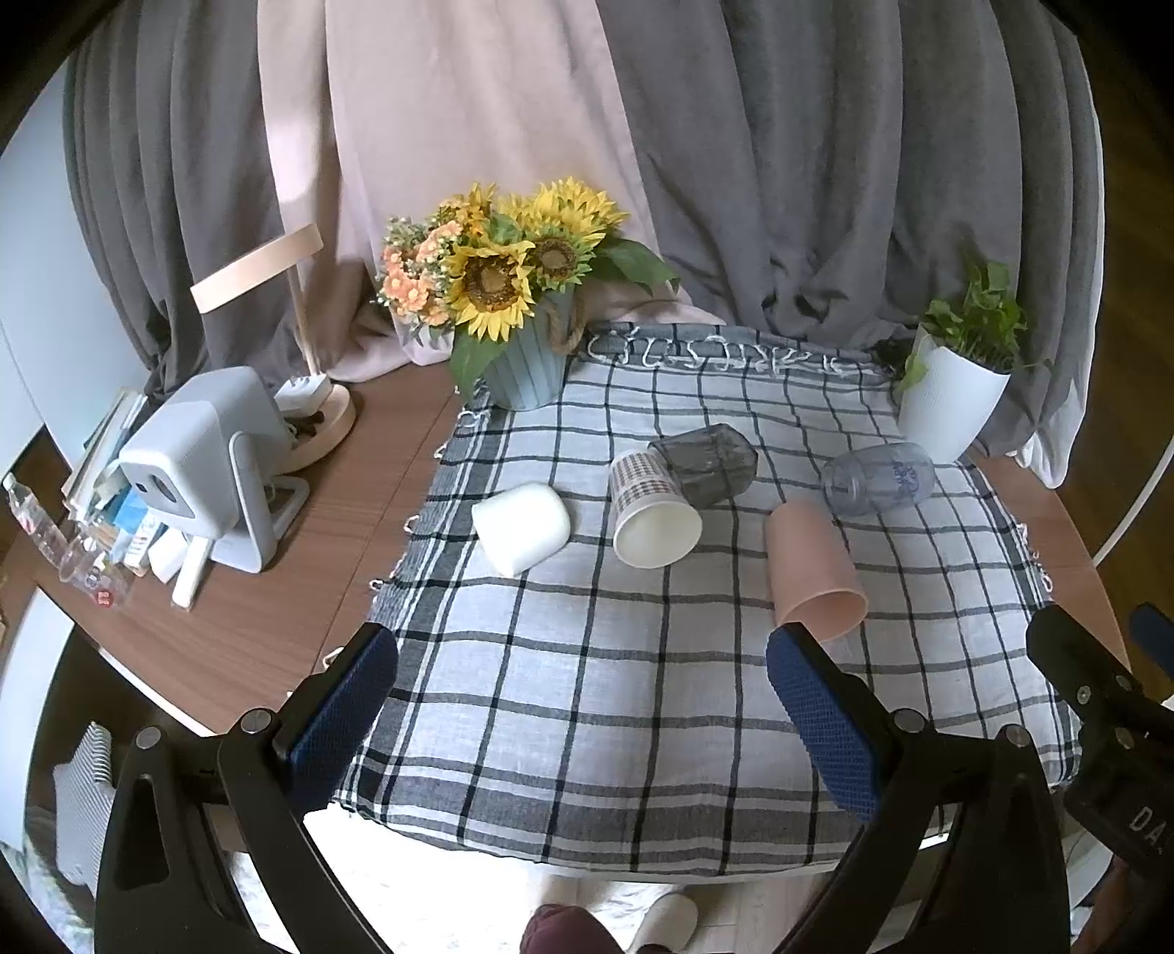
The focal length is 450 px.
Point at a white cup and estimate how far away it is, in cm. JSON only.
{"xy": [658, 528], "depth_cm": 36.7}
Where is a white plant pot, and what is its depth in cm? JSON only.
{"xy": [952, 402], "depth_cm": 40.0}
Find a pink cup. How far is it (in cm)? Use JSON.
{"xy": [817, 591], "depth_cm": 28.3}
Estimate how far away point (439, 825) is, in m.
0.243
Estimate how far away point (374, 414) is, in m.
0.602
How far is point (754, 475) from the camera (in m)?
0.429
